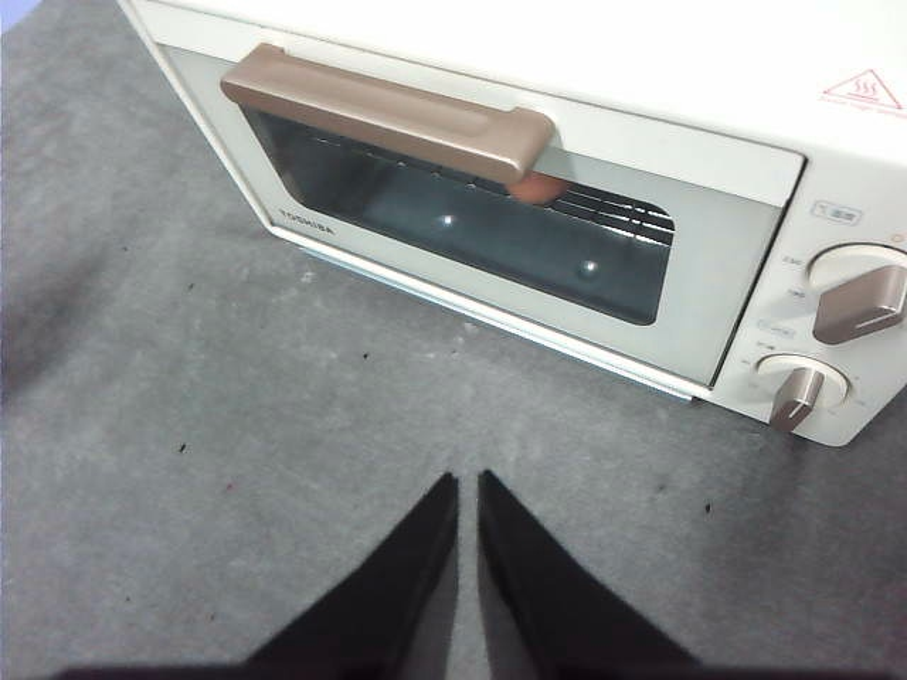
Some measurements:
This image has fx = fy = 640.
### Before the grasp: does the handle at (390, 116) fit within a 1.2cm grip aperture? (yes/no)
No

